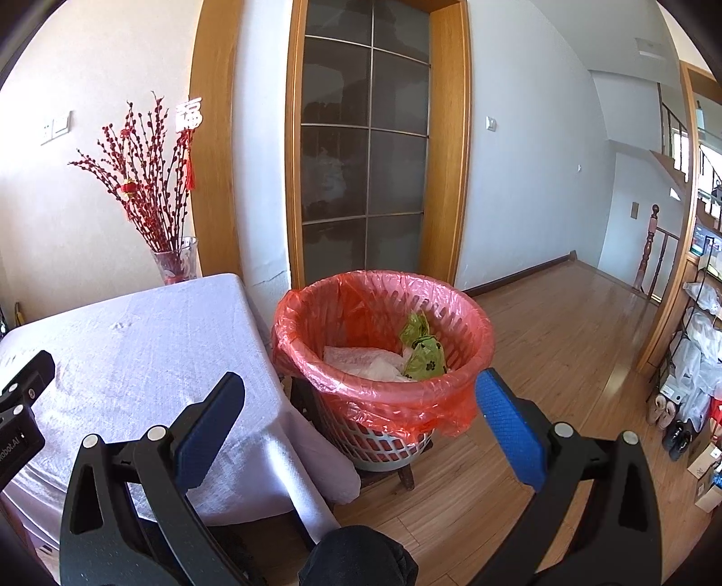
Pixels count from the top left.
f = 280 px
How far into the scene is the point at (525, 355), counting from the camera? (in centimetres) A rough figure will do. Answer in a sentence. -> Relative to the camera, the point at (525, 355) sits at a depth of 132 centimetres.
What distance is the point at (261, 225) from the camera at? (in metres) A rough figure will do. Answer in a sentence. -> Along the camera's viewing axis, the point at (261, 225) is 0.99 metres out.
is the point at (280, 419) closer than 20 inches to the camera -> Yes
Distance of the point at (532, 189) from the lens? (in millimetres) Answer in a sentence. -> The point at (532, 189) has a depth from the camera of 1840 millimetres.
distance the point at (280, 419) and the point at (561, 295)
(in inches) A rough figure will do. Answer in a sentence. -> The distance separating the point at (280, 419) and the point at (561, 295) is roughly 100 inches.
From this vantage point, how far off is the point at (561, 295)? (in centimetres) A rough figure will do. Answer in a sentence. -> In this image, the depth of the point at (561, 295) is roughly 199 centimetres.
